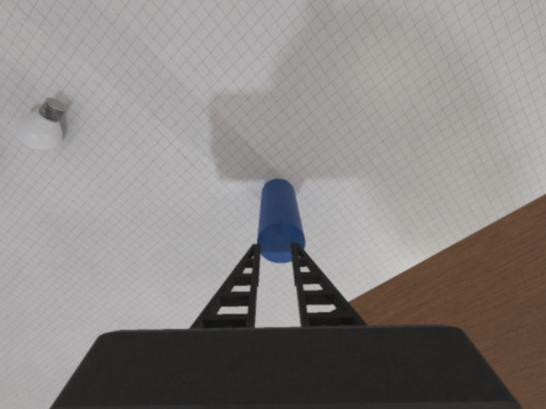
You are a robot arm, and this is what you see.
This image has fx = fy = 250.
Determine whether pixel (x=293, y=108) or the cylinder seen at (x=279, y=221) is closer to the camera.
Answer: cylinder seen at (x=279, y=221)
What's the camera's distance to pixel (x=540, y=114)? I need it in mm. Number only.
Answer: 221
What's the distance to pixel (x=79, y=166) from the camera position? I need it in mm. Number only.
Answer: 238
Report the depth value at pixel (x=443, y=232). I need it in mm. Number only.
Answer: 272
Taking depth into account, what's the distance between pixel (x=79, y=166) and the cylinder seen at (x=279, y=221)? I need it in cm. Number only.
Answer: 20.9
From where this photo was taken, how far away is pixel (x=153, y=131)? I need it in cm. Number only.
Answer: 22.5
